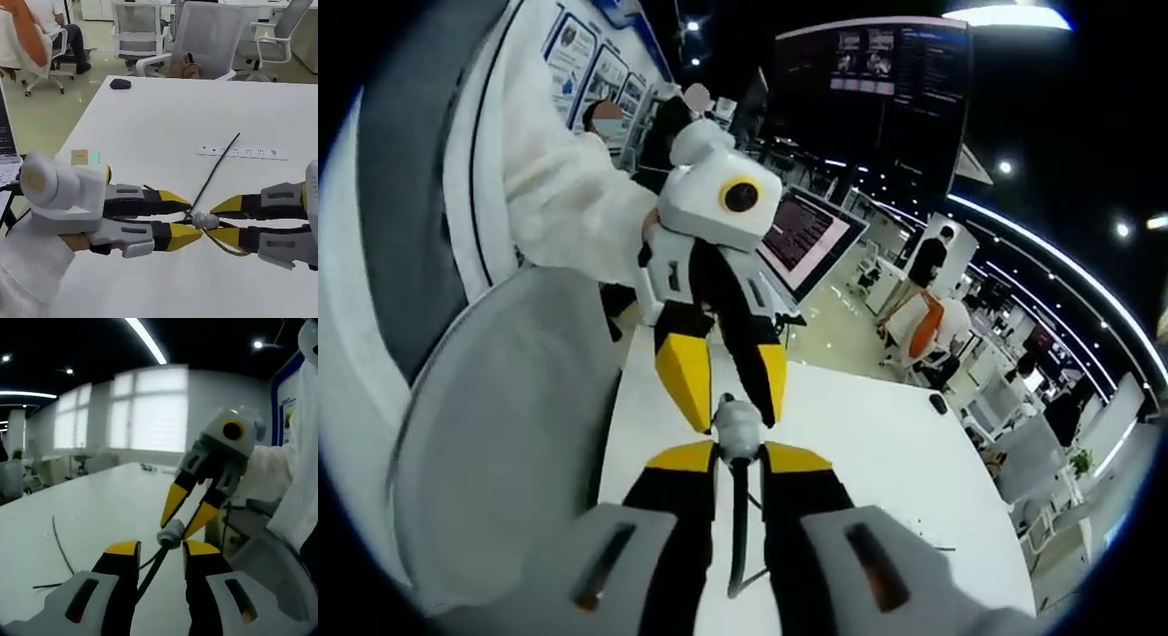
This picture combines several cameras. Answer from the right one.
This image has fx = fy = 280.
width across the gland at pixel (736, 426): 0.9 inches
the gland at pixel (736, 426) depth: 4.8 inches
